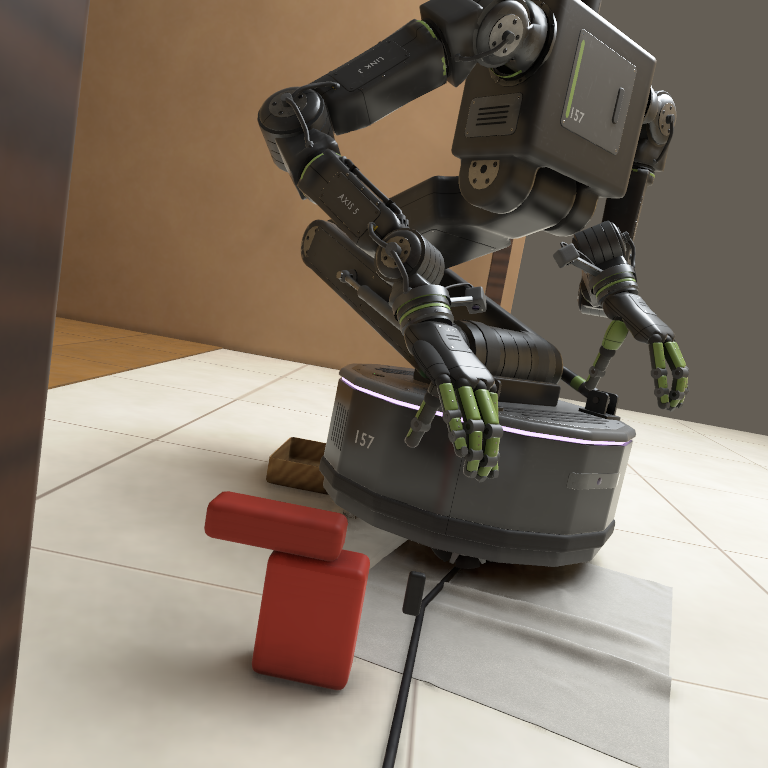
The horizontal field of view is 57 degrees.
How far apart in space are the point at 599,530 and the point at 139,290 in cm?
264.9

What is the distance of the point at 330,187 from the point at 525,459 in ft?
1.498

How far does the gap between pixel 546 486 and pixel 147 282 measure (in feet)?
8.613

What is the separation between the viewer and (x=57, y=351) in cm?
234.7

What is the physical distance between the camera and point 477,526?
39.43 inches

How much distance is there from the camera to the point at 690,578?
122.6 centimetres

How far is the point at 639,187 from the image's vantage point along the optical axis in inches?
49.77

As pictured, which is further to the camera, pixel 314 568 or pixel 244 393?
pixel 244 393

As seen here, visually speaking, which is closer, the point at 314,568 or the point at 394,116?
the point at 314,568

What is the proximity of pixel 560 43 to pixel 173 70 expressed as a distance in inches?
99.20

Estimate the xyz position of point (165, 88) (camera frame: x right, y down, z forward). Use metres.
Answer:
(-0.961, -1.299, 3.085)

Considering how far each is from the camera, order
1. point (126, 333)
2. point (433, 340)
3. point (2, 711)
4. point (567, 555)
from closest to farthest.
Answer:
1. point (2, 711)
2. point (433, 340)
3. point (567, 555)
4. point (126, 333)

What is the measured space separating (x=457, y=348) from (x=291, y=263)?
2.496 meters

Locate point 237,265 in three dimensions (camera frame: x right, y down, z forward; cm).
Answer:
(-65.9, -53.3, 315.4)

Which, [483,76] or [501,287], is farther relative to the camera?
[501,287]

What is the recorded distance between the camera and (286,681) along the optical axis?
71.0 centimetres

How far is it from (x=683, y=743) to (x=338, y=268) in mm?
946

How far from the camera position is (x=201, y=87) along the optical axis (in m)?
3.071

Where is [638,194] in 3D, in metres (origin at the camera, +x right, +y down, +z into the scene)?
(0.459, -0.342, 1.265)

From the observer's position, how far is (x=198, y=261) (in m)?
3.167

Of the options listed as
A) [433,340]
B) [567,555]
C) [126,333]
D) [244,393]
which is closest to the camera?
[433,340]

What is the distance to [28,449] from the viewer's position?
0.306m

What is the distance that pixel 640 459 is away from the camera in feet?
7.468
